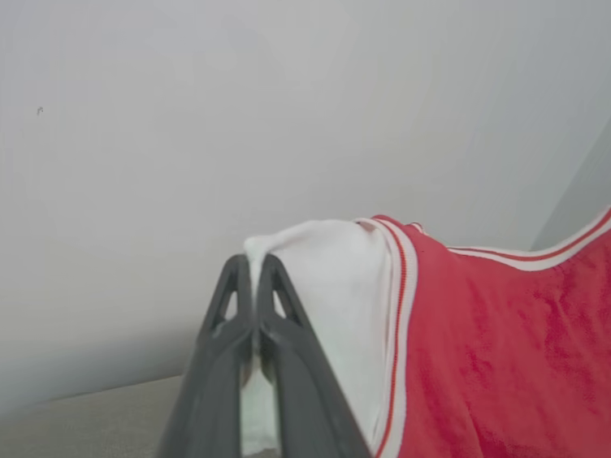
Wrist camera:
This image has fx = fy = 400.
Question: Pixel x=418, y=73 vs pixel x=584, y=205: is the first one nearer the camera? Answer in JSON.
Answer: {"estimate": true}

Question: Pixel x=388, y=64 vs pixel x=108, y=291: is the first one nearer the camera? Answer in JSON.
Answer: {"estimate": true}

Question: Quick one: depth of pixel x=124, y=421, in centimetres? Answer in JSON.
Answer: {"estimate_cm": 44.3}

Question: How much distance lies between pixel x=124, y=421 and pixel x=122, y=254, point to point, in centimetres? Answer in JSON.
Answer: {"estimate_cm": 19.3}

